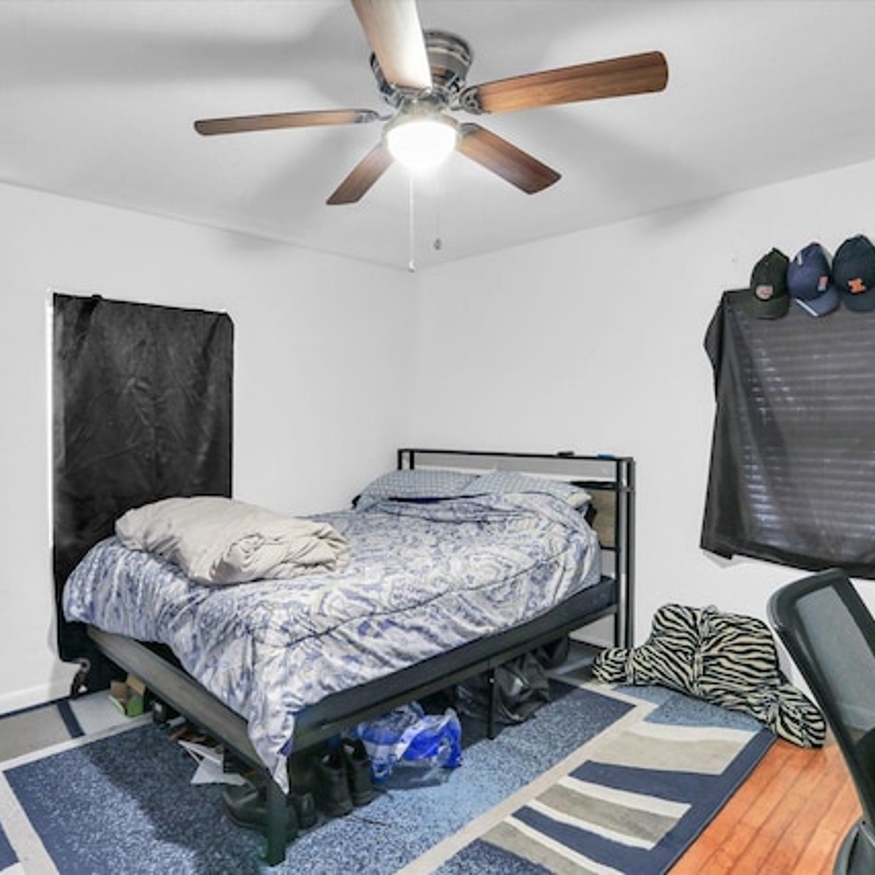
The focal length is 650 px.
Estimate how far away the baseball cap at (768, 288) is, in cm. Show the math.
Opposite edges: (772, 247), (773, 319)
True span parallel to the image plane ≈ 32.6 cm
Span in the image = sqrt((773 - 772)^2 + (319 - 247)^2) = 72 px
Distance from the camera = focal length * true span / span in the image = 650 * 32.6 / 72 = 294.3 cm
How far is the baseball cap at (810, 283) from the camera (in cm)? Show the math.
Opposite edges: (806, 245), (824, 316)
True span parallel to the image plane ≈ 32.1 cm
Span in the image = sqrt((824 - 806)^2 + (316 - 245)^2) = 73 px
Distance from the camera = focal length * true span / span in the image = 650 * 32.1 / 73 = 285.8 cm
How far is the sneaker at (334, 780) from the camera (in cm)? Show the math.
Opposite edges: (328, 752), (338, 817)
True span parallel to the image plane ≈ 22.2 cm
Span in the image = sqrt((338 - 328)^2 + (817 - 752)^2) = 66 px
Distance from the camera = focal length * true span / span in the image = 650 * 22.2 / 66 = 218.6 cm
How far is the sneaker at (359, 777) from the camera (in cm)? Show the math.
Opposite edges: (350, 738), (365, 805)
True span parallel to the image plane ≈ 24.2 cm
Span in the image = sqrt((365 - 350)^2 + (805 - 738)^2) = 69 px
Distance from the camera = focal length * true span / span in the image = 650 * 24.2 / 69 = 228.0 cm
